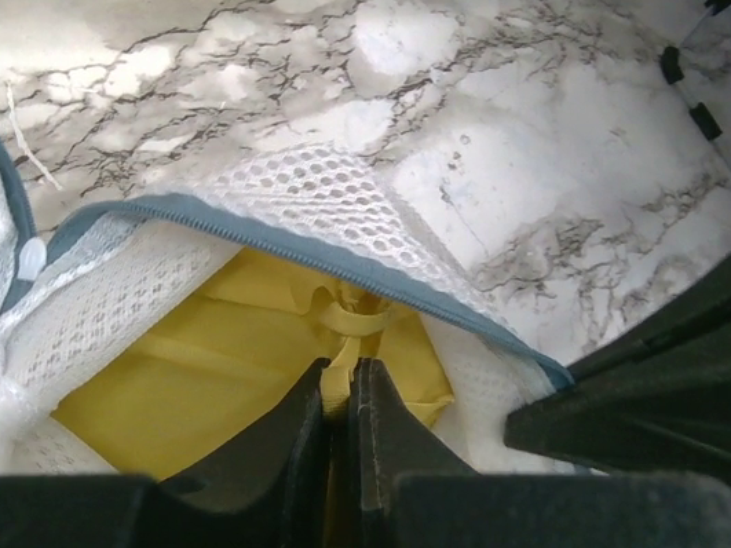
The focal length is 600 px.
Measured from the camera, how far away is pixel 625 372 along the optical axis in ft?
0.544

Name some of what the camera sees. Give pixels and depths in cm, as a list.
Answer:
- bra [198, 379]: 18.0 cm
- laundry bag [328, 193]: 14.7 cm

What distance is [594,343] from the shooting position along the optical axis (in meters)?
0.326

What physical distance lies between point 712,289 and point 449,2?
235mm

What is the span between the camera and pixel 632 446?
0.174 metres

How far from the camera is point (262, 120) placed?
263 millimetres

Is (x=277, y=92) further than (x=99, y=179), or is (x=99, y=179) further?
(x=277, y=92)

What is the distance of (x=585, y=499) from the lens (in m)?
0.033

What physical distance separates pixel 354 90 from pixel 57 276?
7.06 inches

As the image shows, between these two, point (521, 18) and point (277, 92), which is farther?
point (521, 18)

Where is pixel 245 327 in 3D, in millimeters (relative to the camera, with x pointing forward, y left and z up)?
(180, 36, -16)

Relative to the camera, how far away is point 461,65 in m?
0.325

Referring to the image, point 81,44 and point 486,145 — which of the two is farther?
point 486,145

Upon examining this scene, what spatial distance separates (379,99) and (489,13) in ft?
0.338

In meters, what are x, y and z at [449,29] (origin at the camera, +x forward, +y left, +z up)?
(0.327, -0.046, 0.132)

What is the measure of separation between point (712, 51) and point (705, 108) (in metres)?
0.067

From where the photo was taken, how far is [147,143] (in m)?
0.238

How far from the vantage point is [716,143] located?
1.381ft
